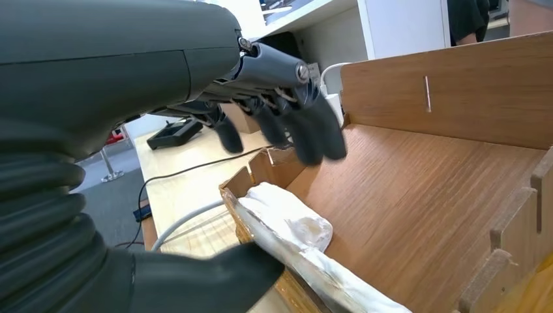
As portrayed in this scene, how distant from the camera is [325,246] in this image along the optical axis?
0.203m

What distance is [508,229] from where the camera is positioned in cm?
9.6

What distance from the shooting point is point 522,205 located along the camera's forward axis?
0.317ft

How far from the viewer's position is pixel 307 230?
20.1 cm

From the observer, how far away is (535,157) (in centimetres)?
15.9

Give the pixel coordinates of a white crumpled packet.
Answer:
(293, 228)

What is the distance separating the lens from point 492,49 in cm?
16.3
